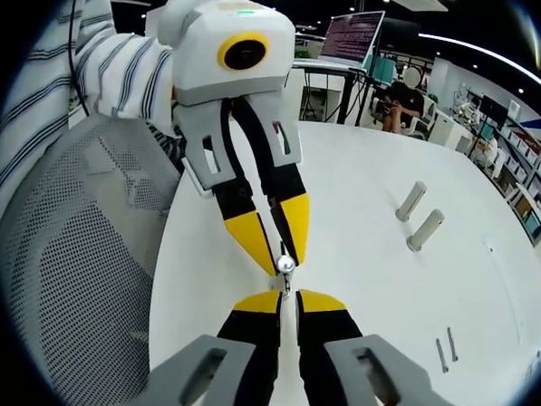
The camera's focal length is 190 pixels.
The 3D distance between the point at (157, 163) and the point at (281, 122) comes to 21.6cm.
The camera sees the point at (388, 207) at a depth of 25.8cm.
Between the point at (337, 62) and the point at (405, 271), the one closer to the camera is the point at (405, 271).
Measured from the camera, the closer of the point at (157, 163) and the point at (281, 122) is the point at (281, 122).
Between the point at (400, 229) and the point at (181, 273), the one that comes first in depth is the point at (181, 273).
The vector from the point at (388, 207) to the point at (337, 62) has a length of 57.9cm.
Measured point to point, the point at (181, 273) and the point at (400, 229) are 28.5cm apart.
